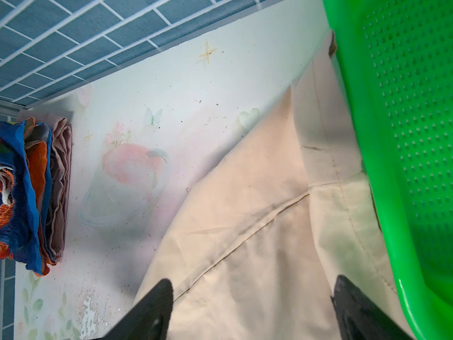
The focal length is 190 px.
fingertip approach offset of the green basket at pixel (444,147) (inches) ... 5.0
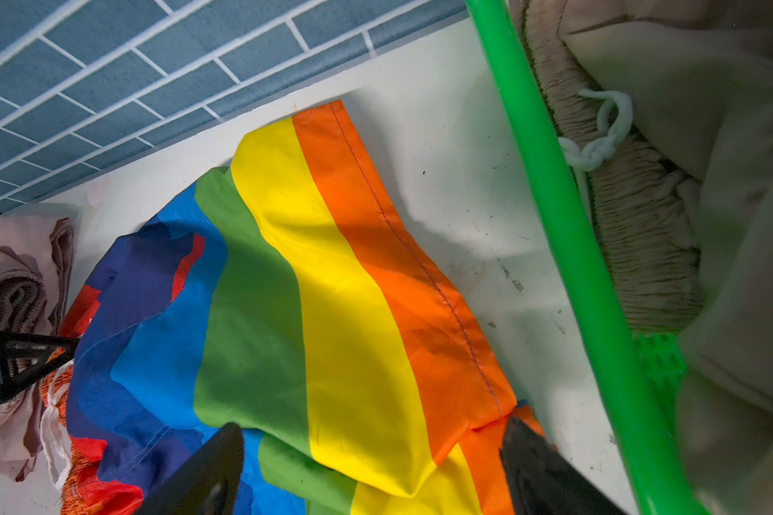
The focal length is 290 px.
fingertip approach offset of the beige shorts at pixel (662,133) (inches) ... 4.3
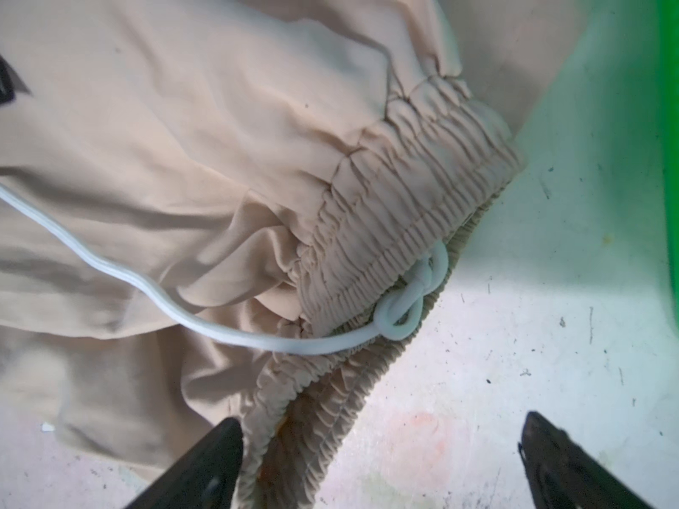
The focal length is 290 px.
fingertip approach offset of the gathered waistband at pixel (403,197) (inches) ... 1.4
